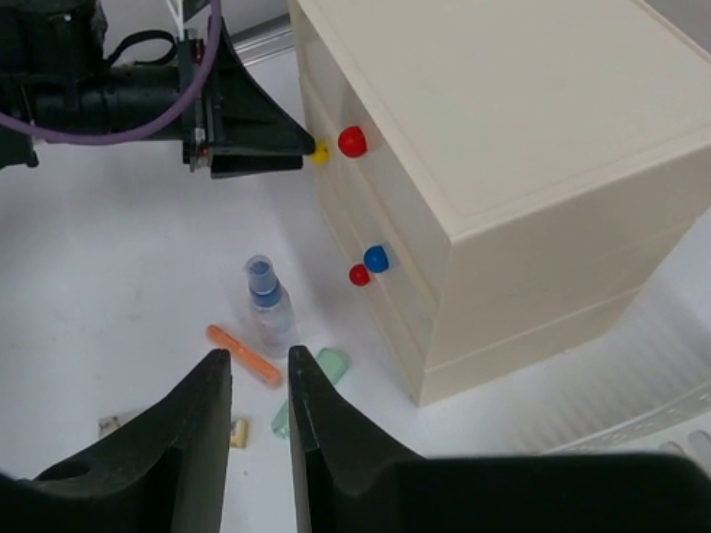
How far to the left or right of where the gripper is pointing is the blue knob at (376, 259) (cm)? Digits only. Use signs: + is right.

+7.2

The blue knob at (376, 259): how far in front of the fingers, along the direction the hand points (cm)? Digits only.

18.5

